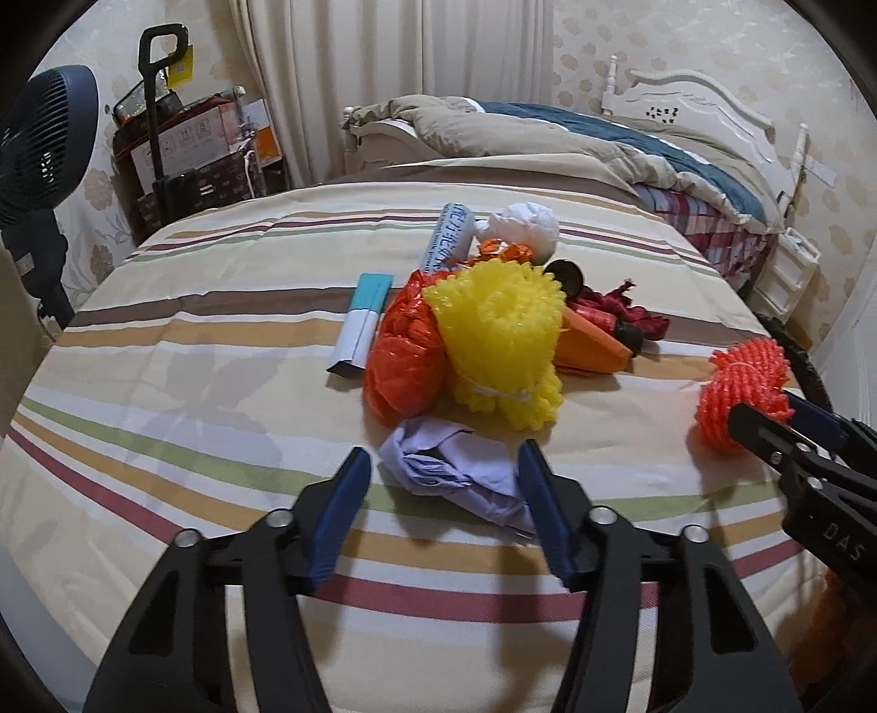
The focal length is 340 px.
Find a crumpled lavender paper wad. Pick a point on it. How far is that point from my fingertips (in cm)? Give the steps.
Where the fingertips would meet: pixel (439, 456), depth ≈ 13.1 cm
Crumpled lavender paper wad: pixel (454, 472), depth ≈ 11.8 cm
Forward = object depth - fingertip depth = 11.8 - 13.1 = -1.3 cm
Right of the fingertips ≈ 0.5 cm
Down from the fingertips ≈ 0.3 cm
Distance = √(forward² + right² + down²) = √((-1.3)² + 0.5² + 0.3²) = 1.4 cm
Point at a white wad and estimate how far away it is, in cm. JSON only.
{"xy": [527, 224], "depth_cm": 19.2}
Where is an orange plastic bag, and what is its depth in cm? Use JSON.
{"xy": [406, 356], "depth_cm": 13.2}
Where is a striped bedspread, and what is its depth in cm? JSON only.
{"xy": [192, 384], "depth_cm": 16.9}
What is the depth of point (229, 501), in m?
0.124
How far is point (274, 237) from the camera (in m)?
0.294
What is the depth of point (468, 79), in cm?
156.8
